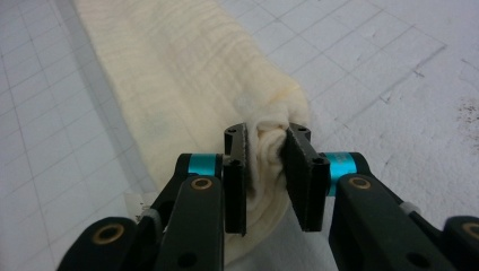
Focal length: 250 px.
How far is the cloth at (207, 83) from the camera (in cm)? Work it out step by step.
True size: about 8.1 cm
Edge pixels: (138, 147), (254, 42)
Apparent size = sqrt((254 - 138)^2 + (147 - 42)^2) = 156 px
Depth = focal length * true size / apparent size = 250 * 8.1 / 156 = 13.0 cm
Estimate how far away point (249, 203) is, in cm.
9.0
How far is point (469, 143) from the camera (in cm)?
10.2
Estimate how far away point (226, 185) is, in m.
0.072
